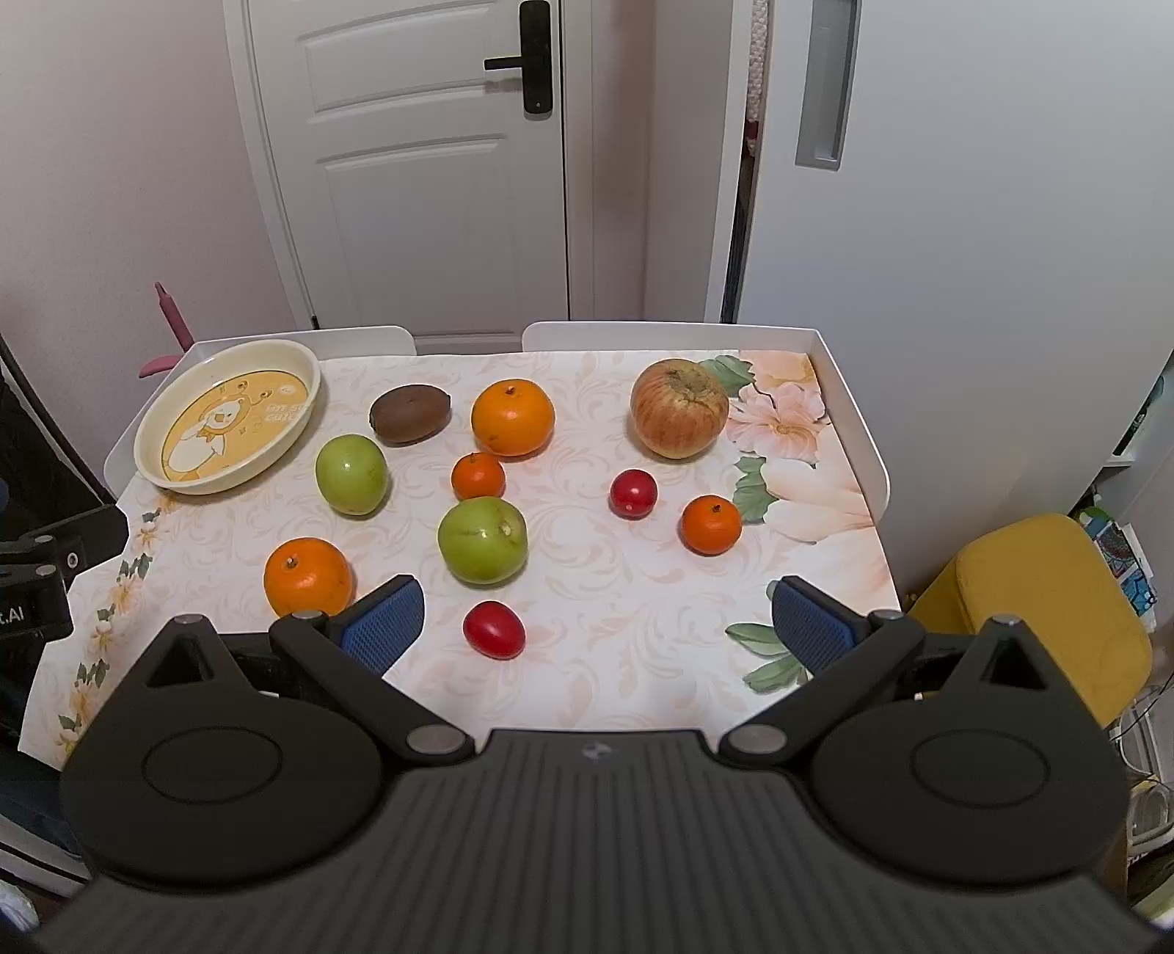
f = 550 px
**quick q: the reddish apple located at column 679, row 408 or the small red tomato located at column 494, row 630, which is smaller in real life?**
The small red tomato.

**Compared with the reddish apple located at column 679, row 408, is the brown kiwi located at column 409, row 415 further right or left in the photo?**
Left.

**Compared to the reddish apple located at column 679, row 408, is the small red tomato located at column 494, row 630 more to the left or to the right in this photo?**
Left.

